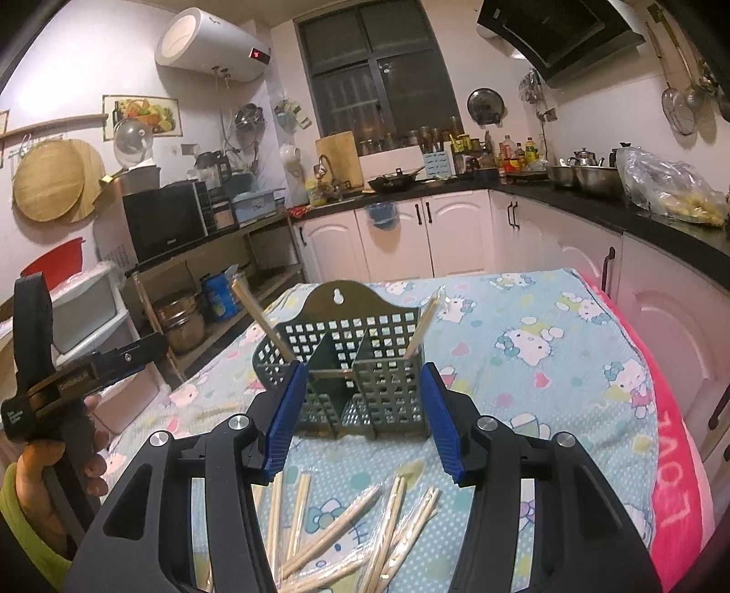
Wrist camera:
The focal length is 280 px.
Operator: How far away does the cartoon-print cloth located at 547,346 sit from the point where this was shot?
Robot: It's about 0.341 meters away.
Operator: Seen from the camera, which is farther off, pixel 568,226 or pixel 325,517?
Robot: It would be pixel 568,226.
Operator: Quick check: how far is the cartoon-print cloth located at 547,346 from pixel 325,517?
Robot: It comes to 0.360 meters.
